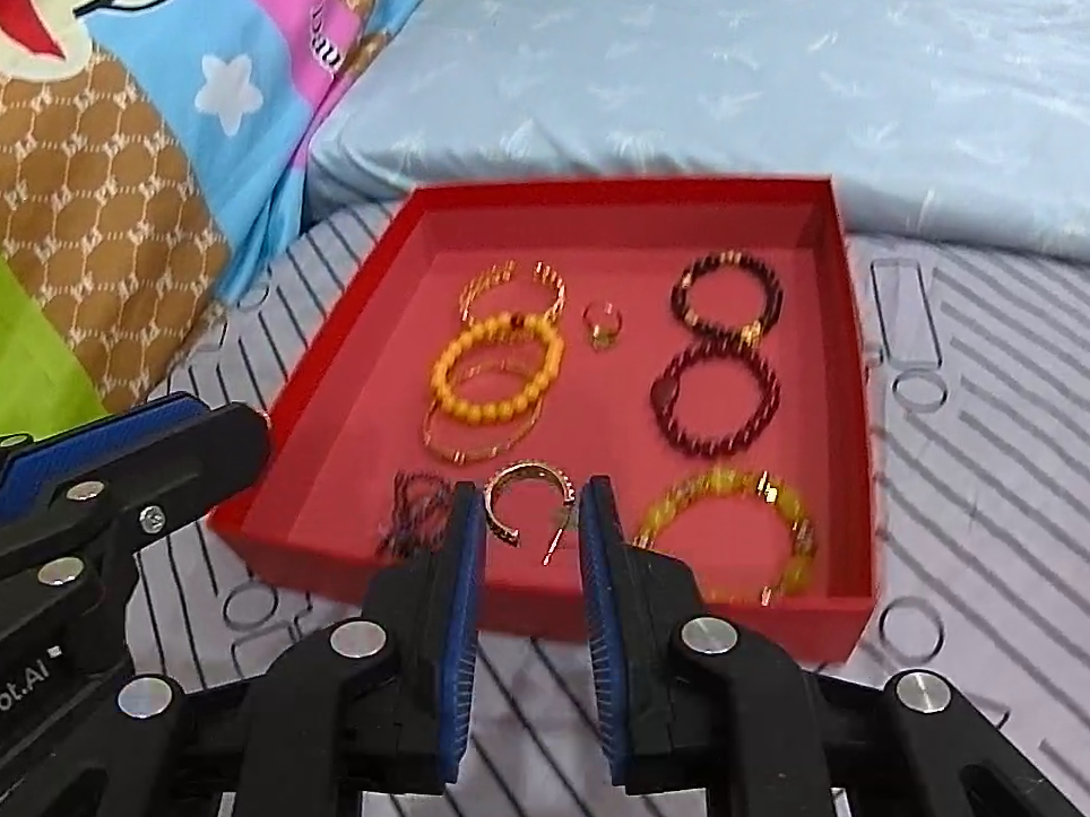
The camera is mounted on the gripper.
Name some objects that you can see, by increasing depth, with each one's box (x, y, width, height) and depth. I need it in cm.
- gold bangle: [634, 463, 184, 143]; 26.9 cm
- dark red bead bracelet: [650, 337, 130, 122]; 30.9 cm
- red tray: [211, 177, 666, 484]; 34.2 cm
- gold bangle: [430, 313, 134, 112]; 35.5 cm
- gold ring: [582, 301, 41, 50]; 36.1 cm

